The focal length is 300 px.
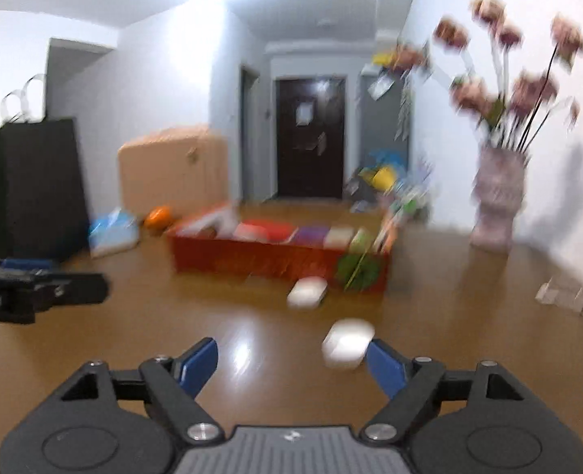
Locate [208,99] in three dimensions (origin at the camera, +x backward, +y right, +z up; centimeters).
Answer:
(-273.4, -82.3, 139.4)

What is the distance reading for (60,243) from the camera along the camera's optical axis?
521mm

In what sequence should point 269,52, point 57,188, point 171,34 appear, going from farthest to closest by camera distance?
point 269,52 > point 171,34 > point 57,188

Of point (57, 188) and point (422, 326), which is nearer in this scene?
point (422, 326)

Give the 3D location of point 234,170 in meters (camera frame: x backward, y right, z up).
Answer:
(-3.643, -0.707, 0.827)

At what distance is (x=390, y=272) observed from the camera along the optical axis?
0.459 m

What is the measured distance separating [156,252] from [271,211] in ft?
0.817

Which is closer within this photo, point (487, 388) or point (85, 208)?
point (487, 388)

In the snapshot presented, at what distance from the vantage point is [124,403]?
19.4 centimetres

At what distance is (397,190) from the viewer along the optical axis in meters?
2.330

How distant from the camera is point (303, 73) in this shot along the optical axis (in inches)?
177.07

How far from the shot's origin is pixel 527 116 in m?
0.429

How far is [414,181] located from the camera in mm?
2619

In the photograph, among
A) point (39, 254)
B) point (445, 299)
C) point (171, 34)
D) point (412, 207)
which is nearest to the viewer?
point (445, 299)

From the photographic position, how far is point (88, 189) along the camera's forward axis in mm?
3268

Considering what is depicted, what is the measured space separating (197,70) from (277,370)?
316.9 centimetres

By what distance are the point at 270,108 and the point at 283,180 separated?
1.275m

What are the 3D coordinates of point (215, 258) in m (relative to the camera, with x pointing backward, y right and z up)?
(-0.422, -0.108, -0.030)

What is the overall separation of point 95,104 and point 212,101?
1655 mm

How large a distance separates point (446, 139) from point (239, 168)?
2.671 metres

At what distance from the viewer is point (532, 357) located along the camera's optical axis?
233 mm

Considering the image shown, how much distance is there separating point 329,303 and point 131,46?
3809 mm
